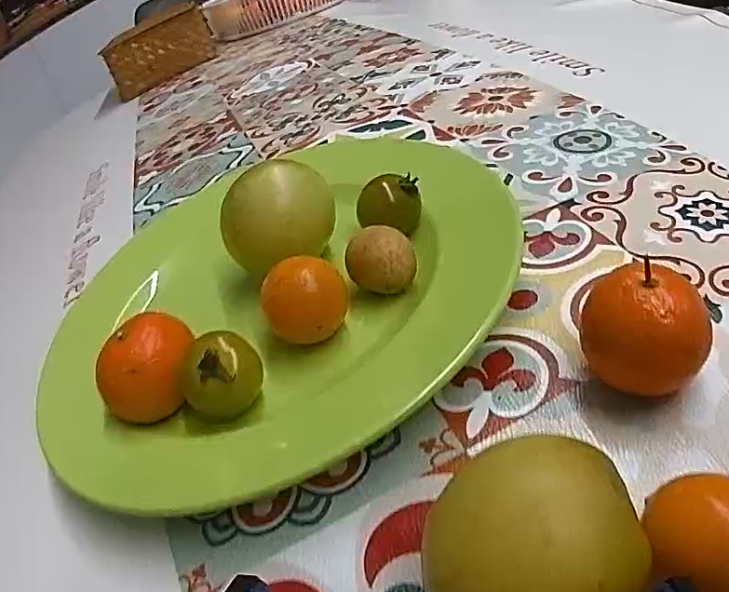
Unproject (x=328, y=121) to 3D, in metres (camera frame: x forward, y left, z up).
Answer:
(0.407, 0.029, 0.129)

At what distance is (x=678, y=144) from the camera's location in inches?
10.69

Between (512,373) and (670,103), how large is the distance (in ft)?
0.809

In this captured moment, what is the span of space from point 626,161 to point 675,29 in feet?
1.001

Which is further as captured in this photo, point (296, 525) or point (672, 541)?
point (296, 525)

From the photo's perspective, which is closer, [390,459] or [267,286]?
[390,459]

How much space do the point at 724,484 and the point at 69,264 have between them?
40.9 centimetres

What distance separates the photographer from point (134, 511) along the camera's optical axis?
0.159 m

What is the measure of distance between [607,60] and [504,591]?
0.415 m

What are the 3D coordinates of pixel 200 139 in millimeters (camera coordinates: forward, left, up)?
(479, 145, 142)

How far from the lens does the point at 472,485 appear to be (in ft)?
0.350

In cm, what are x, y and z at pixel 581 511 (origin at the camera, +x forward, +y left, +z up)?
(9.6, -4.0, -4.0)

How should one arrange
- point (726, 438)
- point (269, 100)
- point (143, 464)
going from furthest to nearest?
point (269, 100) > point (143, 464) > point (726, 438)

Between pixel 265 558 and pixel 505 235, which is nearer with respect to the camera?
pixel 265 558

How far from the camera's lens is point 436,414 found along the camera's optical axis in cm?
17.8

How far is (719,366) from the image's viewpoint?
15.9cm

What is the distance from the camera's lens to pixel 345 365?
7.82 inches

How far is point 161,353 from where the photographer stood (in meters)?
0.196

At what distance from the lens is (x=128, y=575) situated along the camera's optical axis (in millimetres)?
166

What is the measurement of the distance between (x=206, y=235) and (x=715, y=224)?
0.809 ft

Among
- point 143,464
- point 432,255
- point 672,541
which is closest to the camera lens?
point 672,541

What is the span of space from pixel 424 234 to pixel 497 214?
3.5 centimetres

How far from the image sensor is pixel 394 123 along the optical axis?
371 millimetres
